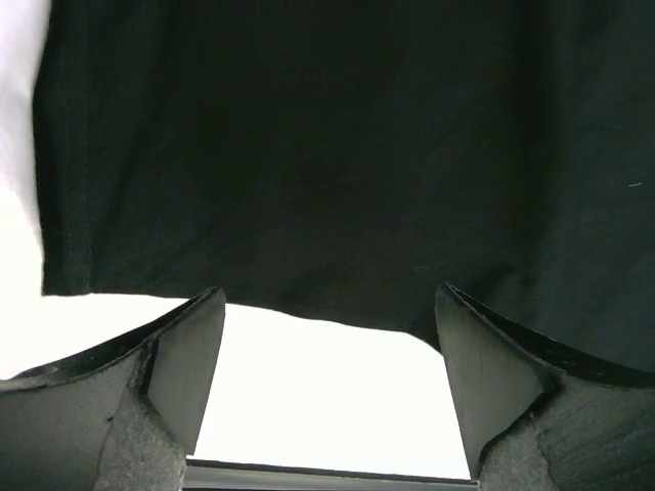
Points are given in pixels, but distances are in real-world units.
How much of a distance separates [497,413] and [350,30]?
0.127 metres

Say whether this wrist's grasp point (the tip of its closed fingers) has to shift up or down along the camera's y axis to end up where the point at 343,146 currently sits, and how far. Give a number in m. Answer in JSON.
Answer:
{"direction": "up", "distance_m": 0.058}

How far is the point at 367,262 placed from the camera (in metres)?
0.186

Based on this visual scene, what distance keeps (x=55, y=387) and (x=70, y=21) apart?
0.390ft

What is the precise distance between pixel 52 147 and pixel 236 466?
0.220 metres

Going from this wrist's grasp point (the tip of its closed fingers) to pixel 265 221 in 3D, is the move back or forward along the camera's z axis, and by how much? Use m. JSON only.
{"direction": "forward", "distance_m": 0.021}

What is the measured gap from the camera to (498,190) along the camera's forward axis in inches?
6.85

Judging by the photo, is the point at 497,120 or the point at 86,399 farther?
the point at 497,120

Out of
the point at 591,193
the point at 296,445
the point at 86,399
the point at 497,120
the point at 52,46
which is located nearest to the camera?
the point at 86,399

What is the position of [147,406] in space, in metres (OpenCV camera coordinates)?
(-0.042, 0.036, 0.091)

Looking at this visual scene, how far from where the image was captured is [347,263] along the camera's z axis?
0.185 m

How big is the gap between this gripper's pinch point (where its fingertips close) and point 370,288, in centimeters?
4.9

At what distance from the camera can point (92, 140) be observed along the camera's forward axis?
0.145m

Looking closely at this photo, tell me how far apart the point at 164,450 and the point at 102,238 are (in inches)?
3.91

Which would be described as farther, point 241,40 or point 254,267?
point 254,267

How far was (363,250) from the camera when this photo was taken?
0.599 ft

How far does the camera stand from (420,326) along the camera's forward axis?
8.29 inches

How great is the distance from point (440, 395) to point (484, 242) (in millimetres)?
110

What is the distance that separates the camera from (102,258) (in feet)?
0.552

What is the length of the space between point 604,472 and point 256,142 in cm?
13.8

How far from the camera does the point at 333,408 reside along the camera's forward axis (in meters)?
0.241

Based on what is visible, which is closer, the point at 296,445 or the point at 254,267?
the point at 254,267

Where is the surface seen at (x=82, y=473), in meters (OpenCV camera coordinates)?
(-0.045, 0.041, 0.071)

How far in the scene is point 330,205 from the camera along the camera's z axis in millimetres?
170

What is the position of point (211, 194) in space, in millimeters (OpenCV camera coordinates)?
(-49, -21, 162)

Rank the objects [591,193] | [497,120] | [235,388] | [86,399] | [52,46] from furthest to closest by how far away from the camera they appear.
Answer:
[235,388], [591,193], [497,120], [52,46], [86,399]

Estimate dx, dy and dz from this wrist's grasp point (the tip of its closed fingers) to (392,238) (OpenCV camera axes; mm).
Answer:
(28, -22, 32)
